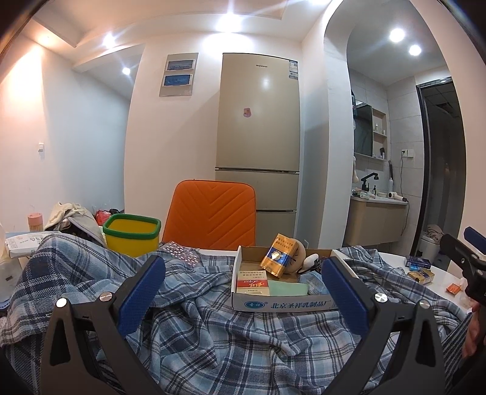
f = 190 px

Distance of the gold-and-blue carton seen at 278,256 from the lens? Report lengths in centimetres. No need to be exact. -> 38
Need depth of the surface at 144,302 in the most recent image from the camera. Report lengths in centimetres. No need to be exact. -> 8
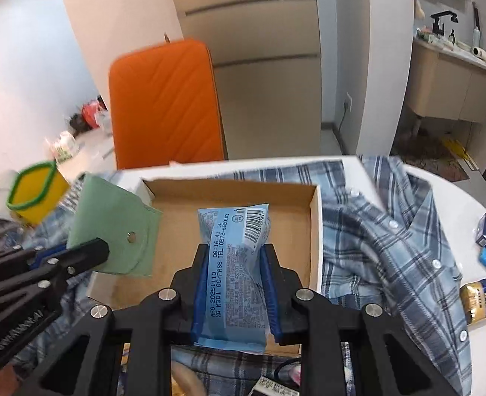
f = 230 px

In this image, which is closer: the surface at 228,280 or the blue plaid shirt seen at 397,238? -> surface at 228,280
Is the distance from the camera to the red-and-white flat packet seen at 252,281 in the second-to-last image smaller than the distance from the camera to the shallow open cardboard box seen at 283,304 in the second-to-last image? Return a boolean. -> false
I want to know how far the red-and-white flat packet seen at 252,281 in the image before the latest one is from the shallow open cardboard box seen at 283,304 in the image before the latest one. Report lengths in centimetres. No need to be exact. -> 7
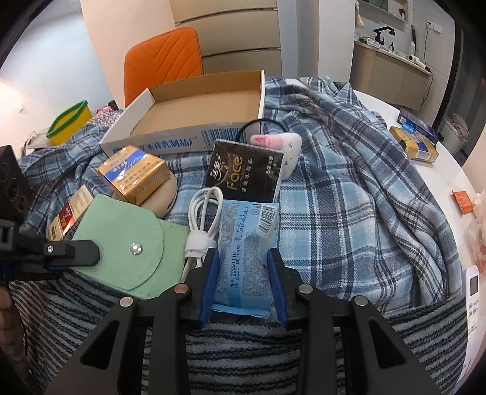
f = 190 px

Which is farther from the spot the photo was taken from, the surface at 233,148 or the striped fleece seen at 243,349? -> surface at 233,148
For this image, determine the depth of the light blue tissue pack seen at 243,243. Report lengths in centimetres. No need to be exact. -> 12
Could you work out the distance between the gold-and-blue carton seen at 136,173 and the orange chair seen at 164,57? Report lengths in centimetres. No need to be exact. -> 57
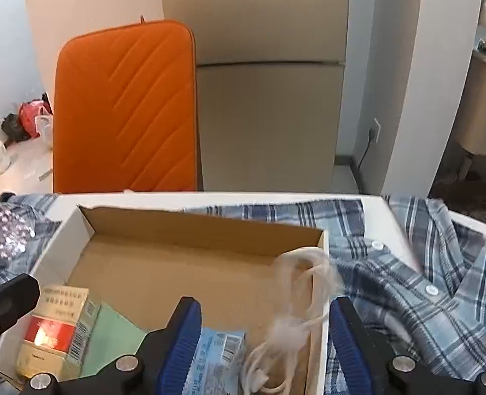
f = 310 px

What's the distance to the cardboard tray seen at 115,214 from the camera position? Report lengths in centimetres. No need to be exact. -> 28
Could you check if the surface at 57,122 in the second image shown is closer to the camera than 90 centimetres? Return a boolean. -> false
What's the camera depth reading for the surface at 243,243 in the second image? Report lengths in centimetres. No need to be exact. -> 12
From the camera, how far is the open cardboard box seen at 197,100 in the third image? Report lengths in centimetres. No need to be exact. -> 30
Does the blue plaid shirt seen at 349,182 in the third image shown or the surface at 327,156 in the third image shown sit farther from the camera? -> surface at 327,156 in the third image shown
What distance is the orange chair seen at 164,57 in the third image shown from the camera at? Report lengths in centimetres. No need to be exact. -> 44
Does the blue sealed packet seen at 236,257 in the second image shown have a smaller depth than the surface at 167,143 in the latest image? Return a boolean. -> true
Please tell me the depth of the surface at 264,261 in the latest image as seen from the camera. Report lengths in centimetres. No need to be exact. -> 26
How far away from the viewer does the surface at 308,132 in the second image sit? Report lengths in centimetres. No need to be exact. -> 102
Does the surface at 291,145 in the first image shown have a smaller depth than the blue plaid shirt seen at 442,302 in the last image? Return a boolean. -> false
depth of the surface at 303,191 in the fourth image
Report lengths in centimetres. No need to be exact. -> 113
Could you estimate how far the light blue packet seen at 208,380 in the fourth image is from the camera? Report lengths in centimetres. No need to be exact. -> 16
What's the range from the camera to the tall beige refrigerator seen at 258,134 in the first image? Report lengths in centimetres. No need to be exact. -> 106
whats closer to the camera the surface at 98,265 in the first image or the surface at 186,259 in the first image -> surface at 98,265 in the first image
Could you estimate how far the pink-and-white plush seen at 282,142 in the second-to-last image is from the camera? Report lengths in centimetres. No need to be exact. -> 16
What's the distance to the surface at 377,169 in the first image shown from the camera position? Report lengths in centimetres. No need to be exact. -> 169
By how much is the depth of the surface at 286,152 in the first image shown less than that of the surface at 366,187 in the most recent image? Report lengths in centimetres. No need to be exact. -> 29
